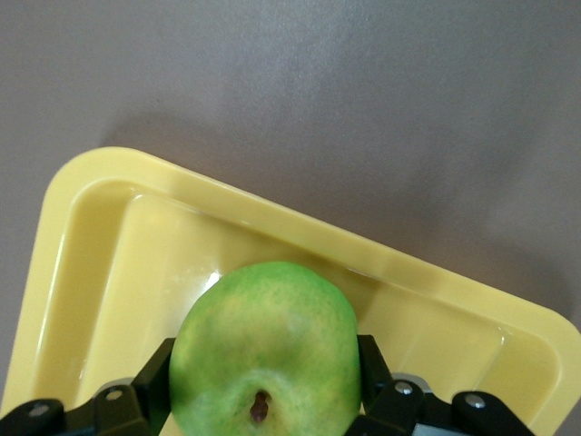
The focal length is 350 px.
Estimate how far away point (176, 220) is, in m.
0.178
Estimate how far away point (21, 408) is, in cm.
9.9
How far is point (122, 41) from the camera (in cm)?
16.2
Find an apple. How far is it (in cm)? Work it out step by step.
Location: (266, 350)
Edge pixels: (172, 348), (358, 348)
Apparent size = 358 - 172 = 186 px
Physical size ≈ 6.9 cm
Distance from the camera = focal length · physical size / apparent size = 350 · 6.9 / 186 = 13.0 cm
